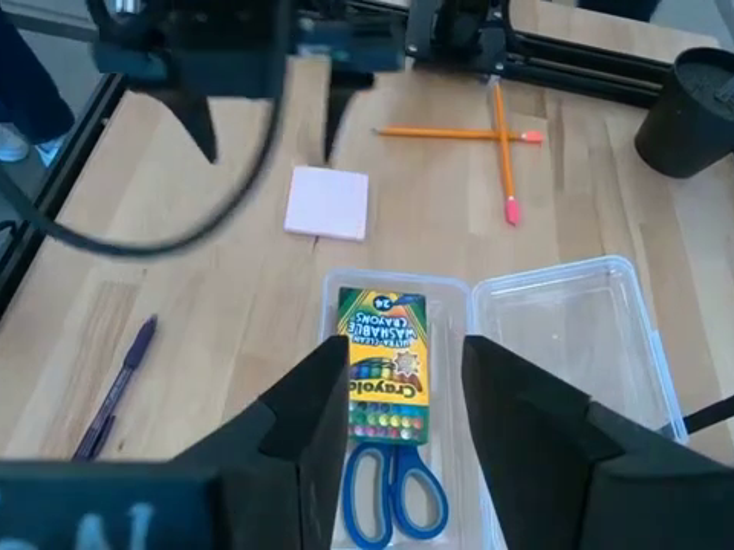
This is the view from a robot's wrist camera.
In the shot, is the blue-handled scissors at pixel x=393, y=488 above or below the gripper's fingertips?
Below

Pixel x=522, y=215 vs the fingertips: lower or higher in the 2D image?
Higher

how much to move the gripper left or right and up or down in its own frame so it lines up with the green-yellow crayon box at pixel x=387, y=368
Right: 0.011 m, down: 0.144 m

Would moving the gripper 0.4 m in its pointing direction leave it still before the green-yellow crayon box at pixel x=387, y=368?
No

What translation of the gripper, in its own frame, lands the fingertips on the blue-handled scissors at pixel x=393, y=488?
Right: 0.016 m, down: 0.224 m, forward: 0.190 m

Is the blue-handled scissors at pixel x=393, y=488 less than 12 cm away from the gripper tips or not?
No

